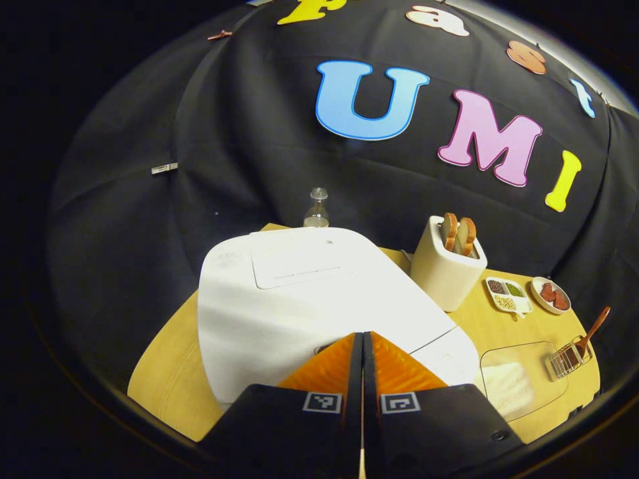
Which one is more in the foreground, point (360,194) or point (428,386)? Looks like point (428,386).
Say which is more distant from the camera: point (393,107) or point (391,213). My answer is point (391,213).
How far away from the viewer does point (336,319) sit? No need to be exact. 0.18 m or so.
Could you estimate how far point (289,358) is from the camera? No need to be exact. Depth: 0.14 m.
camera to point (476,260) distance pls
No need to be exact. Point (476,260) sits about 0.31 m away.
